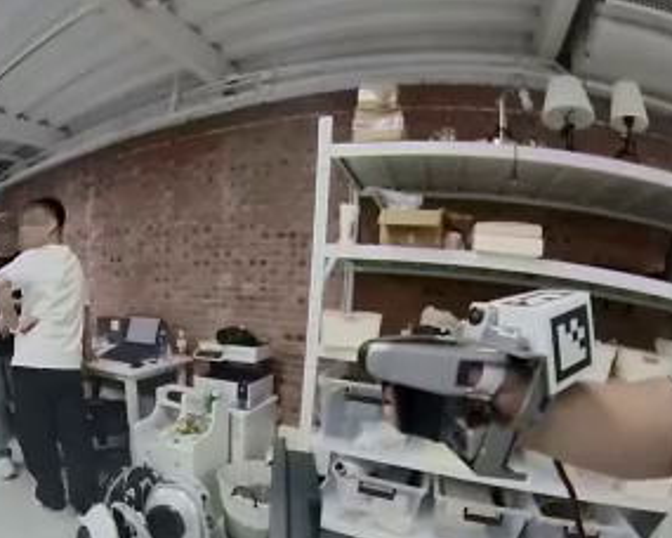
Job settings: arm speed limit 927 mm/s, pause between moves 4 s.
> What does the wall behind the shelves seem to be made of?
Brick
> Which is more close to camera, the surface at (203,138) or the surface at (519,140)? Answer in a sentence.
Weighing the surface at (203,138) against the surface at (519,140) for camera distance, the nearer is the surface at (519,140).
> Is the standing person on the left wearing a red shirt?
No, it's white.
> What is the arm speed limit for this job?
927 mm/s
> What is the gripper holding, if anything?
Nothing that can be seen clearly.
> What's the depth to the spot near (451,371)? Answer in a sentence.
By my estimate, the spot near (451,371) is 0.25 m from the camera.
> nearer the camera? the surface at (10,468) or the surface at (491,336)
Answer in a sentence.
Of the surface at (10,468) and the surface at (491,336), nearest the camera position is the surface at (491,336).
